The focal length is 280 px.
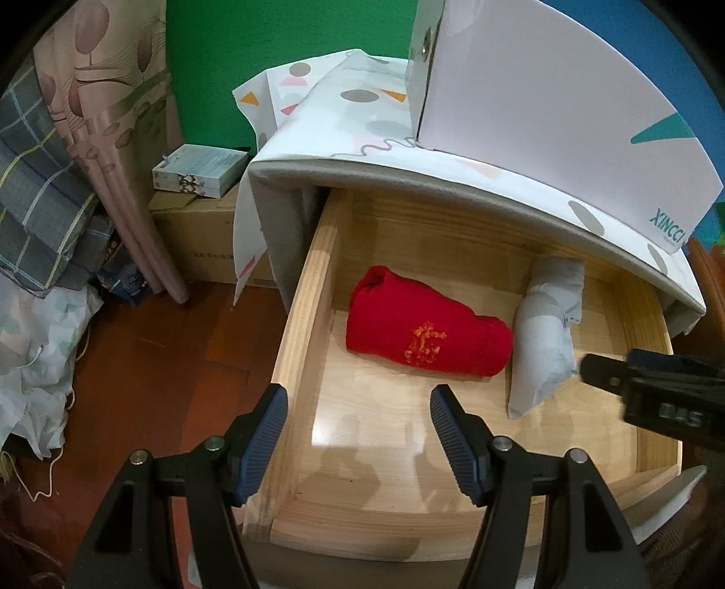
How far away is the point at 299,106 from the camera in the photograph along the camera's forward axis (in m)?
0.161

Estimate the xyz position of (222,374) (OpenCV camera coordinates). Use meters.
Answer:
(-0.273, 0.128, 0.504)

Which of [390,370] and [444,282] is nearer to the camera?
[390,370]

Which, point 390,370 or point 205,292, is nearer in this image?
point 390,370

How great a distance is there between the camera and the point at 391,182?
0.123 meters

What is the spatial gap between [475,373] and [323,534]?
0.511ft

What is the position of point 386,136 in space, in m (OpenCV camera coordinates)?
(0.016, -0.101, 0.138)

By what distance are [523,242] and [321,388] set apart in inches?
10.42

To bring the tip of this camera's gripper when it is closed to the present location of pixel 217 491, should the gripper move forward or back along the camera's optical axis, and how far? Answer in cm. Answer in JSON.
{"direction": "back", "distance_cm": 7.9}

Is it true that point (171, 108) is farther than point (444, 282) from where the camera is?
Yes

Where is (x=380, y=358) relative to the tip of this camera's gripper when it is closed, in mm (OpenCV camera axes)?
(18, 2, 87)

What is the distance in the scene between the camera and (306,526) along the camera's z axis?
0.331ft

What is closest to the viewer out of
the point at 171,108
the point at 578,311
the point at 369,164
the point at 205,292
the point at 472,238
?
the point at 369,164

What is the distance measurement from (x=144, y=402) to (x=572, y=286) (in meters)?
0.749

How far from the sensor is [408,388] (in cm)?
20.9

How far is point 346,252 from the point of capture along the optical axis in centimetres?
26.4

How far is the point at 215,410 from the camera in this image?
0.468 m

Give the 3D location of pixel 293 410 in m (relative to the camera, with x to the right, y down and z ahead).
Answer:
(-0.032, 0.049, 0.131)

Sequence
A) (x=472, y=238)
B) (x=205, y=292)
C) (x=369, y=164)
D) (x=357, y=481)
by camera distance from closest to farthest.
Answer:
(x=369, y=164)
(x=357, y=481)
(x=472, y=238)
(x=205, y=292)

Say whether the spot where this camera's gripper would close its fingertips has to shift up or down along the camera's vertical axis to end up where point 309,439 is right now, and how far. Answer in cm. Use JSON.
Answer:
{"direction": "down", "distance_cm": 5.8}

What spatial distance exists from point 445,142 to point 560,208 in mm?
77

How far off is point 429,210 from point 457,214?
30 mm

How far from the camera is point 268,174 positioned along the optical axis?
12.6 centimetres

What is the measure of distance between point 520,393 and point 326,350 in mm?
158

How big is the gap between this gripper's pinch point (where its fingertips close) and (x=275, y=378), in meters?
0.042

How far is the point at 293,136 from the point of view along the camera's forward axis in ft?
0.435

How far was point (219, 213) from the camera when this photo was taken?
0.415 m
